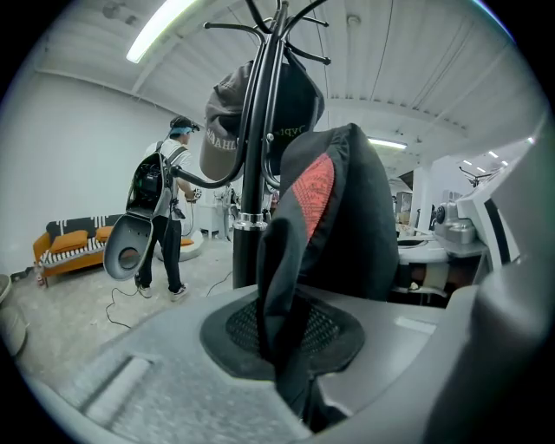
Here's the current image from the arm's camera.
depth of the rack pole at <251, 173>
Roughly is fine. 0.18 metres
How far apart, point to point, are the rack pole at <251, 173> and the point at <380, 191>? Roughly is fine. 0.16 metres
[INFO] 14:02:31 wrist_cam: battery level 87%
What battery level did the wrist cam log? The wrist cam logged a battery level of 87%.
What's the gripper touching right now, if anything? It's touching a black fabric item with a red patch, which looks like a cap.
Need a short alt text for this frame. Wrist view of a coat rack with hats
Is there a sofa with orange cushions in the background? Yes, over on the left.
